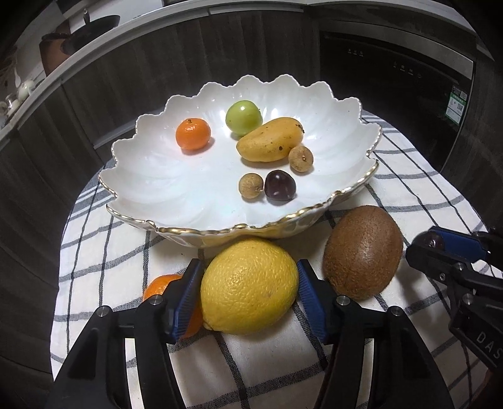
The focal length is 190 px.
> To drag a selection box from the center of the longan to the center of the lemon in top-origin pixel coordinates, would the y displacement be negative or positive? Format: JSON
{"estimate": "positive"}
> If the camera image is displayed rotated a half-turn, which side, left or right, would the small orange near [193, 134] be on relative to the longan? Format: JSON
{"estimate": "right"}
> Would someone who claims the checked cloth near [409, 189] lies left of the image centre be mistaken? Format: JSON
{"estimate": "yes"}
